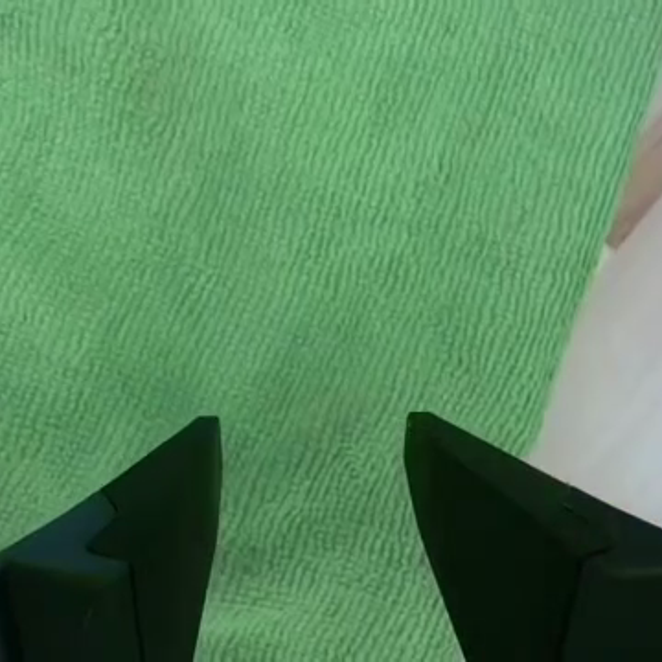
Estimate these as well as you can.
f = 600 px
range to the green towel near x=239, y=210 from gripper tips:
5 centimeters
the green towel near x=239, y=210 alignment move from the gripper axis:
left: 1 centimeter and up: 4 centimeters
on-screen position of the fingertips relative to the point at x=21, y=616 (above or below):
above
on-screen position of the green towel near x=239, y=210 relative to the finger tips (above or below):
above
